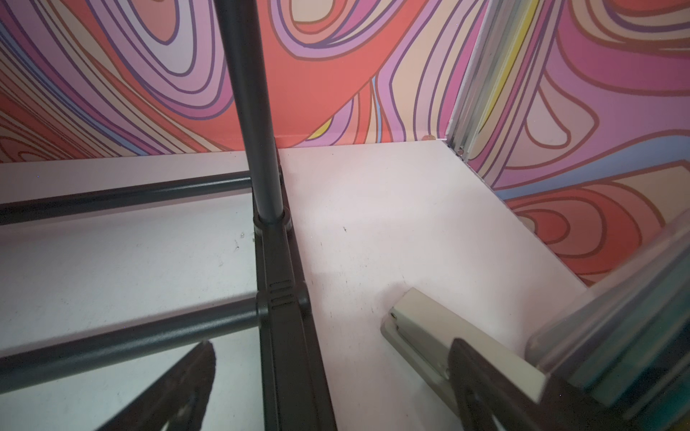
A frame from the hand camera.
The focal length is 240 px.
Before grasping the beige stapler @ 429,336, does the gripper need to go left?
no

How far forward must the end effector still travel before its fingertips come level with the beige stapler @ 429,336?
4.1cm

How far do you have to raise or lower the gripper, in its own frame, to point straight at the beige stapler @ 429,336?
down: 4.3cm

